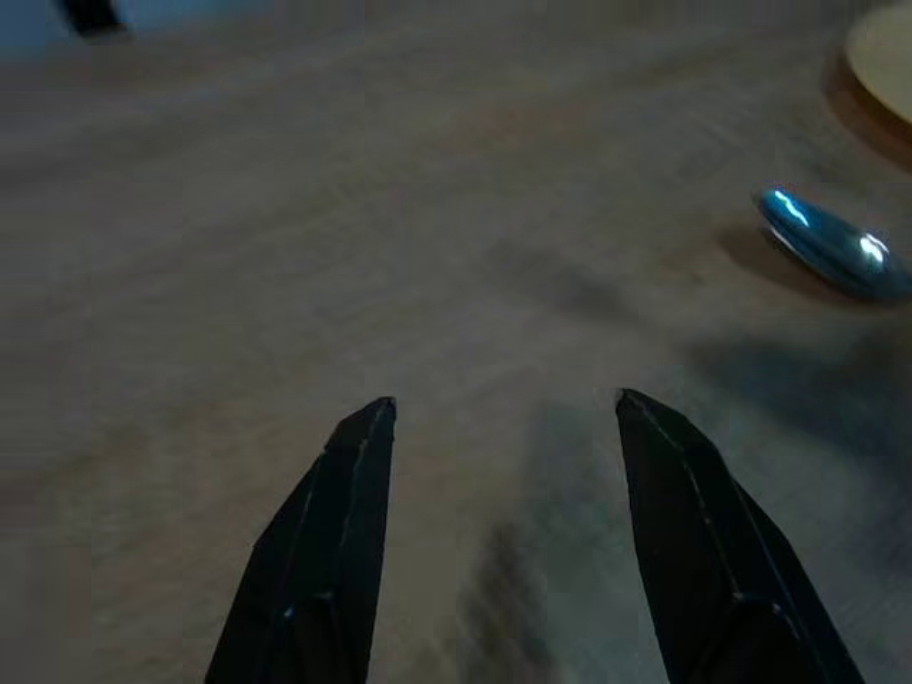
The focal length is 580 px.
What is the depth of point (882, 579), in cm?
15.9
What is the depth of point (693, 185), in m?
0.266
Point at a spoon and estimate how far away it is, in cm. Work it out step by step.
Position in the image: (832, 245)
Opposite edges: (819, 276), (847, 221)
Size in pixels = √((847 - 819)² + (276 - 221)²) = 62 px
Real size ≈ 2.3 cm
Depth = focal length · real size / size in pixels = 580 · 2.3 / 62 = 21.5 cm
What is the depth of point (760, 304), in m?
0.221
